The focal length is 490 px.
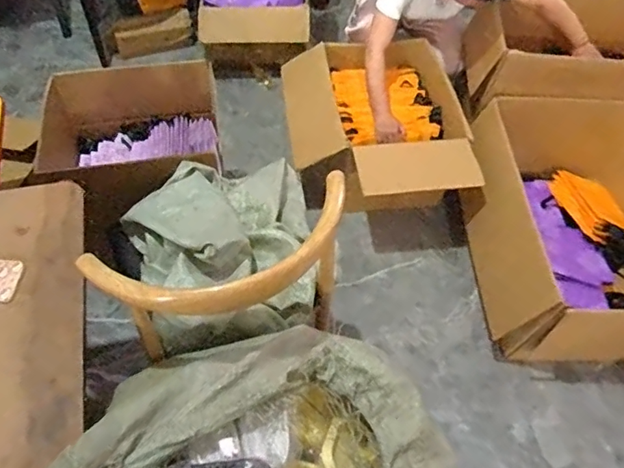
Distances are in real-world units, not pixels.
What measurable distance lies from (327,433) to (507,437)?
619 mm

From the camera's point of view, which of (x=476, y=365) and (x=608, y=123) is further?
(x=608, y=123)

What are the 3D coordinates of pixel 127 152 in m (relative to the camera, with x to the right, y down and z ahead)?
(-0.552, -0.244, 1.411)

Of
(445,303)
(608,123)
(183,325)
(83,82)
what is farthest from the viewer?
(608,123)

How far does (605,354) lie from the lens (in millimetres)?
1353

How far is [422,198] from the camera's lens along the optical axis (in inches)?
65.81

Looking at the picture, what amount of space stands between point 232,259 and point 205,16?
1281 millimetres

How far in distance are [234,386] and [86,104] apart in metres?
0.984

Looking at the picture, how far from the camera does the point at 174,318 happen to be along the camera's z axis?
0.898 metres

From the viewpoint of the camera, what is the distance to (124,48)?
199.1 centimetres

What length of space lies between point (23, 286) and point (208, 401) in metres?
0.372

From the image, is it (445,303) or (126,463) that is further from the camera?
(445,303)

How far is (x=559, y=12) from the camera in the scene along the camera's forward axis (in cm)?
161.9

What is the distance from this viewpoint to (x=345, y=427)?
0.902m

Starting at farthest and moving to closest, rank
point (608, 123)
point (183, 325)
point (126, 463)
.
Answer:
point (608, 123) → point (183, 325) → point (126, 463)

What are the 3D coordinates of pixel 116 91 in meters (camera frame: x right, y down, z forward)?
(-0.569, -0.416, 1.375)

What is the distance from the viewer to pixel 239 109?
192.8 cm

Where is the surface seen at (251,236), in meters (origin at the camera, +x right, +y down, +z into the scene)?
(-0.135, 0.005, 1.080)

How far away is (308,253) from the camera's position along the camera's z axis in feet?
2.633

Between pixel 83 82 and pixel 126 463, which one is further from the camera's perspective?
pixel 83 82

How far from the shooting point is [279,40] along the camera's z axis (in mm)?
1925

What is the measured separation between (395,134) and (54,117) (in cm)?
106.2

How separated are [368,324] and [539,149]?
3.439 feet
